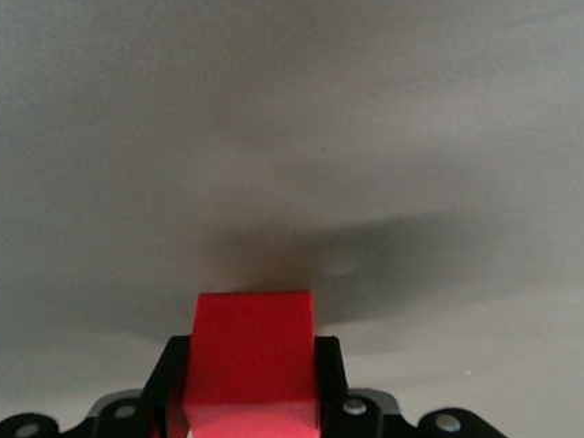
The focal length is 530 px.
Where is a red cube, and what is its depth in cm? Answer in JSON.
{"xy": [250, 404], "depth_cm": 13.2}
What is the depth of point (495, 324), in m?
0.17
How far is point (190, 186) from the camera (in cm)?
13.3
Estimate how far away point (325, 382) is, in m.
0.13
